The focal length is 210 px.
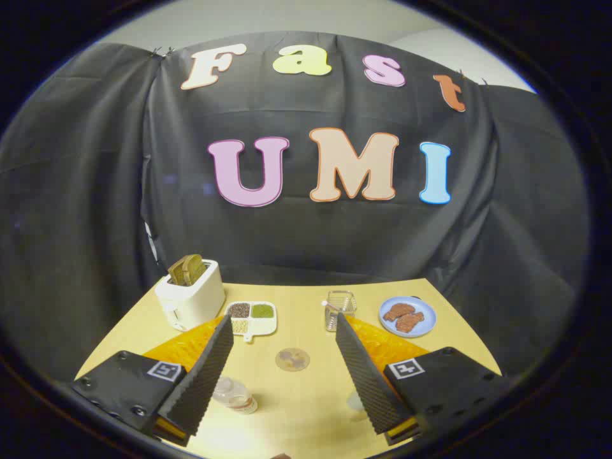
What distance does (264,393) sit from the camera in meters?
0.29

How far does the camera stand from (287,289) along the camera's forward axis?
0.70 metres

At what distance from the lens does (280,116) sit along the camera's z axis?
2.170ft

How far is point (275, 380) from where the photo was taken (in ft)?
1.11

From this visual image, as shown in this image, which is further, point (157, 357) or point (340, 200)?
point (340, 200)

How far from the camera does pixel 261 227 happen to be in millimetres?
808

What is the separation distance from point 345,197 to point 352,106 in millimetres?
423

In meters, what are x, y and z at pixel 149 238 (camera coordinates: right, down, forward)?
(-0.701, 0.037, 0.749)

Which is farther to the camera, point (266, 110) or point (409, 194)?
point (409, 194)

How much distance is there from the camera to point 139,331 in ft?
1.28

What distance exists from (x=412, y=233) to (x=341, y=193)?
382 millimetres

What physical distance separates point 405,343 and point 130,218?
979 millimetres

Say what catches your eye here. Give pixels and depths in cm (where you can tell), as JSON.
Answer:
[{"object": "blue plate", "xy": [407, 316], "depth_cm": 53.3}, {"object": "round coaster", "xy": [292, 359], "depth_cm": 40.7}, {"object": "yellow table", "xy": [298, 299], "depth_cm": 65.0}, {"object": "clear glass cup", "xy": [340, 308]}, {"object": "white toaster", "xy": [190, 296], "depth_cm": 40.7}, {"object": "small clear bottle", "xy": [235, 395]}]

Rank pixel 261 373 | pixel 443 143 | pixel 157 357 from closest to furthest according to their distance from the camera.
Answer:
pixel 157 357, pixel 261 373, pixel 443 143

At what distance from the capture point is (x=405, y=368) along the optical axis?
0.06 m

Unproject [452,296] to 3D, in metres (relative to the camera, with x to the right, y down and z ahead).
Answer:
(0.823, 0.406, 0.893)

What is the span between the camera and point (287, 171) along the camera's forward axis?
739 mm

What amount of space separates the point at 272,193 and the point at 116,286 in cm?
82.2
